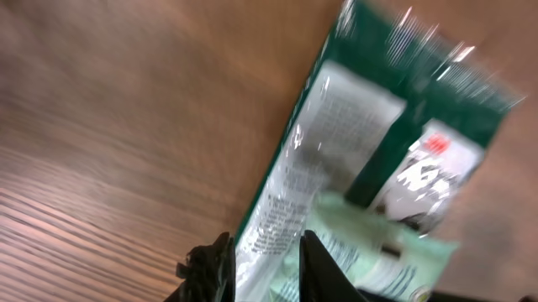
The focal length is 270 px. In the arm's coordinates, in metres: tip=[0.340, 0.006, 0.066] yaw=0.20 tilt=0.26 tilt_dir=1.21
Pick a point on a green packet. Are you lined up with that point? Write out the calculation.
Green packet: pixel (391, 261)
Spot straight below the gripper: (251, 176)
Error right in the image ~ 0.078 m
Error up in the image ~ -0.042 m
Image right, in the arm's axes = (cos(yaw), sin(yaw)) = (cos(0.20), sin(0.20)) = (0.980, 0.199)
Image up, in the arm's axes = (-sin(yaw), cos(yaw)) = (-0.199, 0.980)
Move = error right * image right + error up * image up = 0.078 * (0.980, 0.199) + (-0.042) * (-0.199, 0.980) = (0.085, -0.026) m
Goal = tip + move = (0.340, 0.006) + (0.085, -0.026) = (0.425, -0.020) m
Distance to move = sqrt(0.085**2 + (-0.026)**2) = 0.089 m
Lined up (within 0.02 m)? 0.089 >= 0.02, so no
